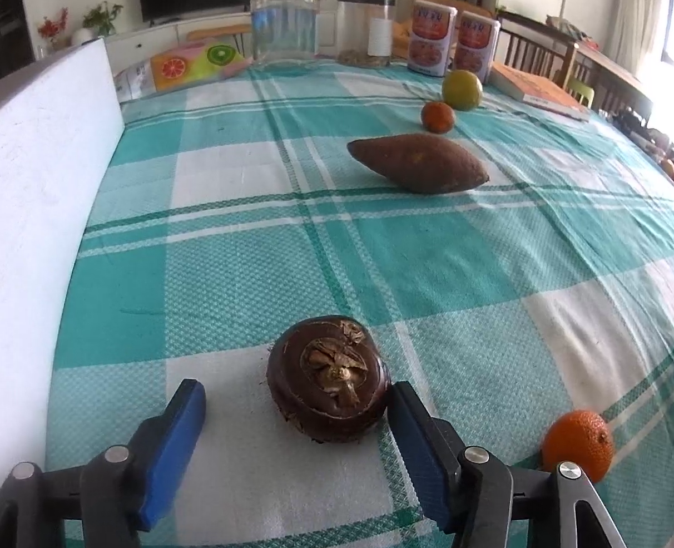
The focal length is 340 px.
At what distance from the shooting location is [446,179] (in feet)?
0.666

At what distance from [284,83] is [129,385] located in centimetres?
35.8

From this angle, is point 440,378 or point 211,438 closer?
point 211,438

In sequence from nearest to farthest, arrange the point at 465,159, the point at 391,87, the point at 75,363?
the point at 75,363, the point at 465,159, the point at 391,87

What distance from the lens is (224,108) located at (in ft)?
0.962

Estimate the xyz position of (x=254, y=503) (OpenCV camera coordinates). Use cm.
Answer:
(-2.5, 7.6, 9.3)

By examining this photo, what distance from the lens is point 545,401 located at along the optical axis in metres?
0.129

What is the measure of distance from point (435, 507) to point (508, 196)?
226 millimetres

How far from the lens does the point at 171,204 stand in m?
0.189

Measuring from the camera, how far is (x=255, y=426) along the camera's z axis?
112 mm

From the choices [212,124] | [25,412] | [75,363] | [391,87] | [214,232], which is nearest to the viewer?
[25,412]

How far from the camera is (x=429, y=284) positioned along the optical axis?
0.543 ft

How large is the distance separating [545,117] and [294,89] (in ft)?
1.248

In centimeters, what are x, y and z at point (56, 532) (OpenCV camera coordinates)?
(-6.2, 5.9, 4.1)

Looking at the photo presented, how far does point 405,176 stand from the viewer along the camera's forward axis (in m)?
0.207

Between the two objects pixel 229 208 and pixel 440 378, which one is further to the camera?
pixel 229 208

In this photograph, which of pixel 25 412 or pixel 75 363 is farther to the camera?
pixel 75 363

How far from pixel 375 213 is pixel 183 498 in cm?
17.2

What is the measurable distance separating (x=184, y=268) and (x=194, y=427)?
0.281 feet

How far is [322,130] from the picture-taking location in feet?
0.880

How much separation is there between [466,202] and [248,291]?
155 millimetres

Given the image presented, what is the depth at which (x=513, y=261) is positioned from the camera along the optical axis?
0.606ft

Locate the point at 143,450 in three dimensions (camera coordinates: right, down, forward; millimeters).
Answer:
(-47, 44, 68)
